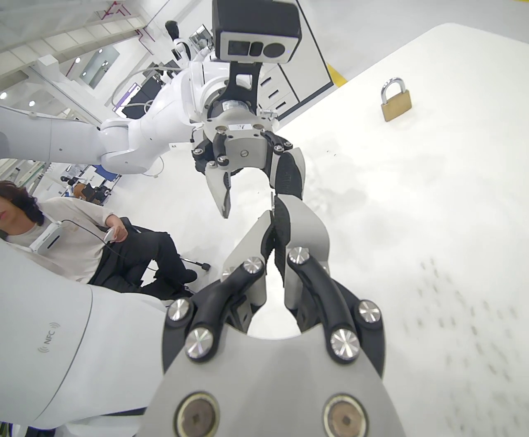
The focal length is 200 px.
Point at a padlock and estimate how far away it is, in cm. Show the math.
Pixel: (399, 104)
Edges: (382, 101), (409, 94)
Size in the image = √((409 − 382)² + (101 − 94)²) = 28 px
Actual size ≈ 4.2 cm
Depth = focal length × actual size / size in the image = 200 × 4.2 / 28 = 30.0 cm
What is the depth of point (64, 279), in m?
0.302
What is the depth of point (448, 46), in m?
0.345
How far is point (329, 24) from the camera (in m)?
3.216
